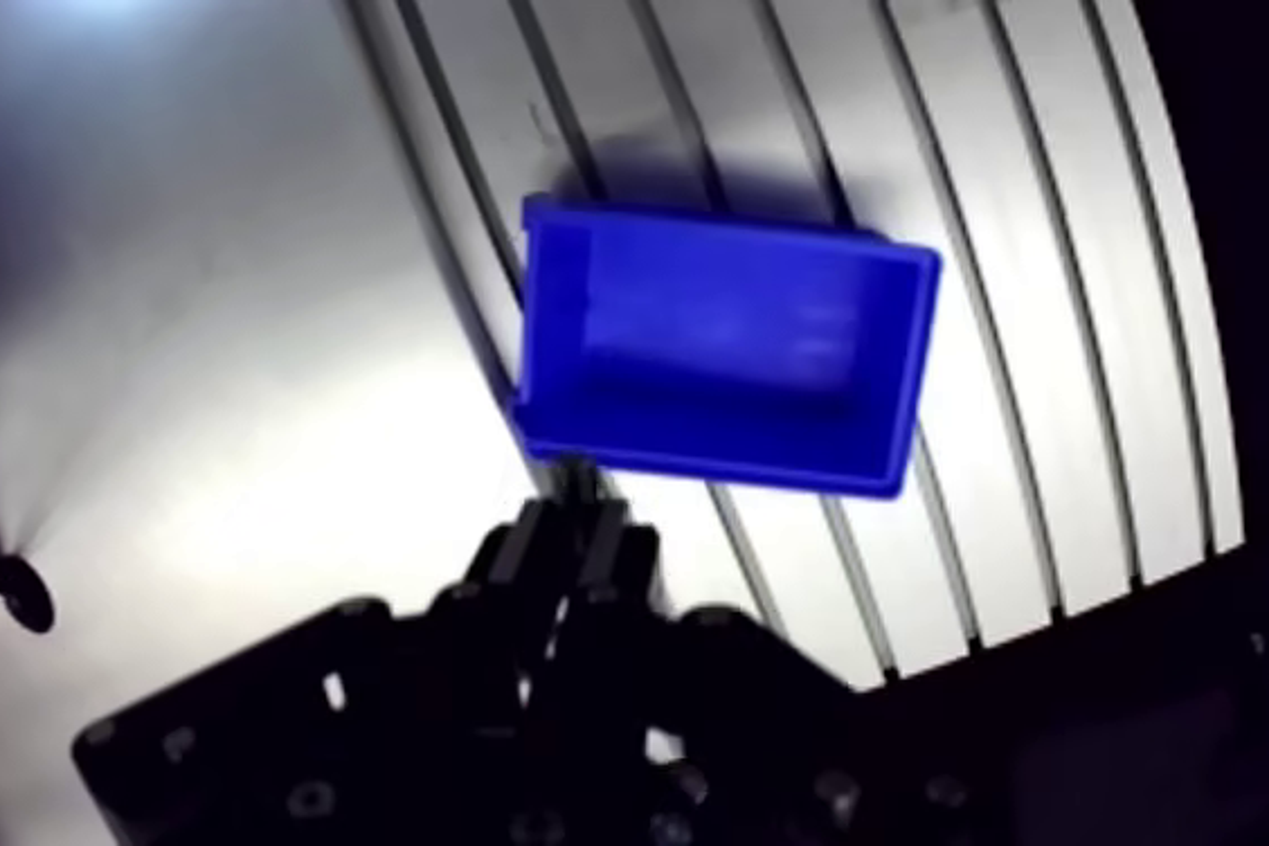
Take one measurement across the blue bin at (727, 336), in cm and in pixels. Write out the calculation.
True span ≈ 16.6 cm
Edges: (527, 327), (920, 371)
Span in the image = √((920 − 527)² + (371 − 327)²) = 395 px
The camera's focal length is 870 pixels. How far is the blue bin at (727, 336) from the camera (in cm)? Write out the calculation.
Depth = focal length × true span ÷ span in the image = 870 × 16.6 ÷ 395 = 36.6 cm
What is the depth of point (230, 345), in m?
0.385
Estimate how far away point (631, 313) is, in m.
0.394
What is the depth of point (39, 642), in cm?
45.0
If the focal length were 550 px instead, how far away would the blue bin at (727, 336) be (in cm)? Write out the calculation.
Depth = focal length × true span ÷ span in the image = 550 × 16.6 ÷ 395 = 23.1 cm
